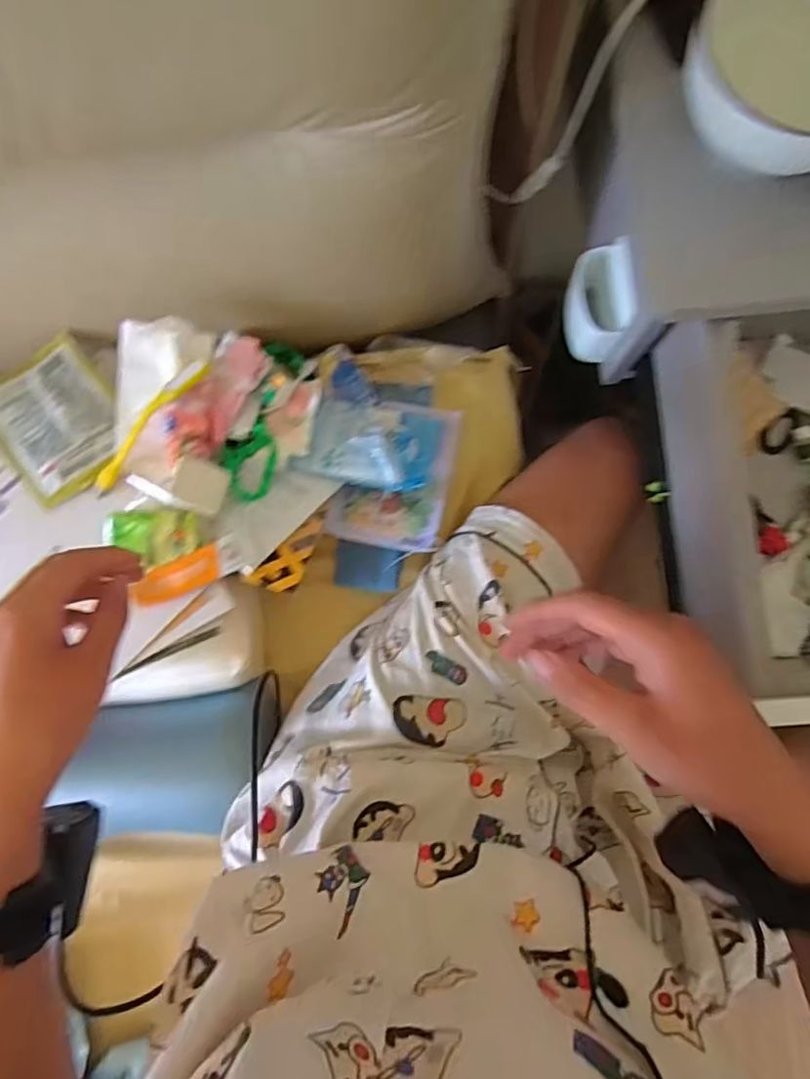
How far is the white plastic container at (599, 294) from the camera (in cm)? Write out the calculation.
Opposite edges: (600, 246), (599, 364)
Actual span across the view ≈ 11.5 cm
Span in the image = sqrt((600 - 599)^2 + (364 - 246)^2) = 118 px
Focal length ≈ 600 px
Depth = focal length * actual span / span in the image = 600 * 11.5 / 118 = 58.5 cm
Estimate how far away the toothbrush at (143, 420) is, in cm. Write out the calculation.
Opposite edges: (201, 363), (97, 490)
Actual span across the view ≈ 15.0 cm
Span in the image = sqrt((201 - 97)^2 + (490 - 363)^2) = 164 px
Depth = focal length * actual span / span in the image = 600 * 15.0 / 164 = 54.9 cm
